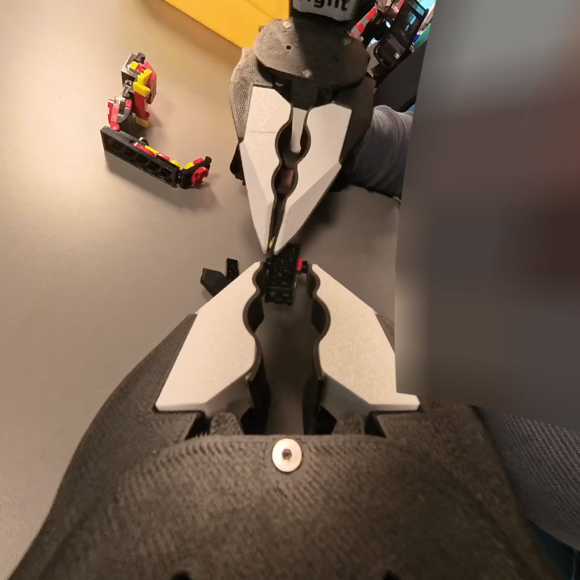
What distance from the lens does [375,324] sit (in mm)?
90

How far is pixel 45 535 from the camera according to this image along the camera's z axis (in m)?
0.04

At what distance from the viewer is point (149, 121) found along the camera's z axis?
202 millimetres

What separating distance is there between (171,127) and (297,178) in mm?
154

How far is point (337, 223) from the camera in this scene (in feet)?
0.92

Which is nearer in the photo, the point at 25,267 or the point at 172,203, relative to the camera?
the point at 25,267

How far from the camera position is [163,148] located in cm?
19.7

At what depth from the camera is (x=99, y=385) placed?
4.32 inches

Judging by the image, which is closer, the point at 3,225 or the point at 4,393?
the point at 4,393

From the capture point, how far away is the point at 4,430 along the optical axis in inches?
3.56

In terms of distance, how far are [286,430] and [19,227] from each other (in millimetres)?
177

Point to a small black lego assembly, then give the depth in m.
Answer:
(281, 279), 0.137 m

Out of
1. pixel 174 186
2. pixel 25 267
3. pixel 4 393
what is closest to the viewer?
pixel 4 393

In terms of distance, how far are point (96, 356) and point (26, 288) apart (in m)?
0.04

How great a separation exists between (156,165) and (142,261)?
0.07 meters

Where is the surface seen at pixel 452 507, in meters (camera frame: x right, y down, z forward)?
(0.029, 0.039, 0.043)

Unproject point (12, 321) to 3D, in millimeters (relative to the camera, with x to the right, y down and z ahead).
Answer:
(-120, 14, 105)

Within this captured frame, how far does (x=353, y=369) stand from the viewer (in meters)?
0.07
